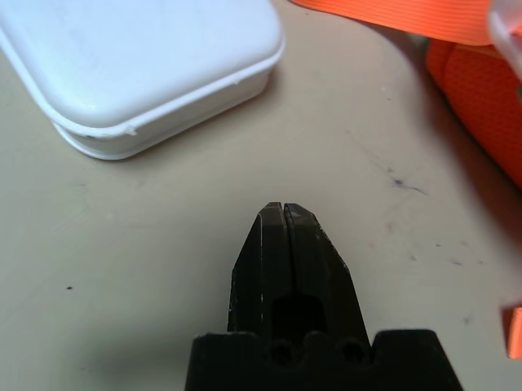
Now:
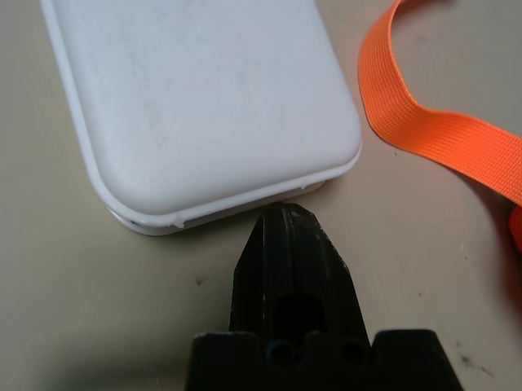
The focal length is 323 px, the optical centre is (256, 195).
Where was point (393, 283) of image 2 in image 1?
[319, 123]
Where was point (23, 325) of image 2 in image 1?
out of view
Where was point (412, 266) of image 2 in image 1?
[336, 108]
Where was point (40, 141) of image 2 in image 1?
out of view
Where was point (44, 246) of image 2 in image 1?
out of view
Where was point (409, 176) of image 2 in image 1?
[321, 31]
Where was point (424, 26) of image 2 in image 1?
out of view
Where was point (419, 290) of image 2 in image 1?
[346, 128]
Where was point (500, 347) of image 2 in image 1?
[430, 168]
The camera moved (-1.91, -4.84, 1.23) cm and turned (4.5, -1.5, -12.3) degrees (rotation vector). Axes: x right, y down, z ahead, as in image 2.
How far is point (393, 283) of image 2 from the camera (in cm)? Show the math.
In image 1: (319, 123)
Lens distortion: small
With the camera's turn undone = (319, 123) rotated by (-4.5, 1.5, 12.3) degrees = (338, 164)
Shift in y = 164 - 283 = -119 px
Pixels from centre = 164 - 195 = -31 px
Depth = (focal length * move down - pixels from centre * move ahead) / shift = (323 * (-4.84) - (-31) * 1.23) / (-119) = (-1563.32 - (-38.13)) / (-119) = -1525.19 / (-119) = 12.8 cm
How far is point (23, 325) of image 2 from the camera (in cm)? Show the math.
In image 1: out of view, so can't triangulate
Depth by eye ≈ 8.7 cm
